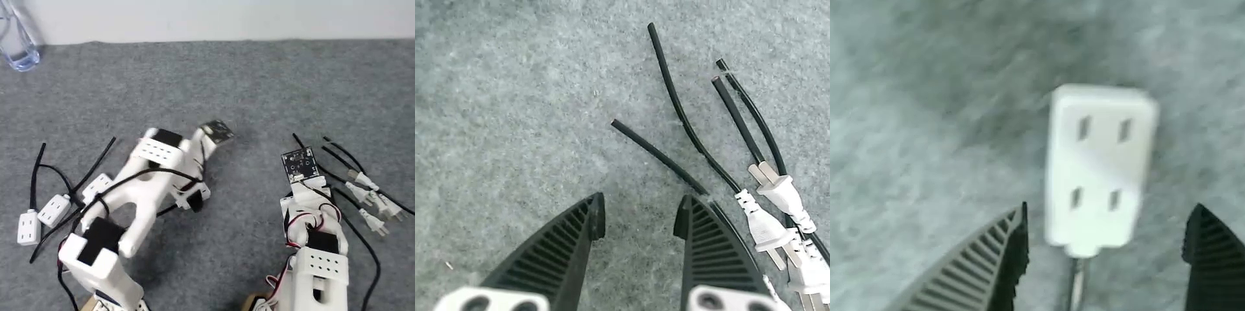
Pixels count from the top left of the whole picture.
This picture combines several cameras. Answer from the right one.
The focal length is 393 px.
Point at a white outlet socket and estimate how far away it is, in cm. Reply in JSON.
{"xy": [1098, 171], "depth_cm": 12.4}
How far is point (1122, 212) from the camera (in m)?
0.13
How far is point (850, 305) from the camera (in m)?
0.17
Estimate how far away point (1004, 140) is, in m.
0.14
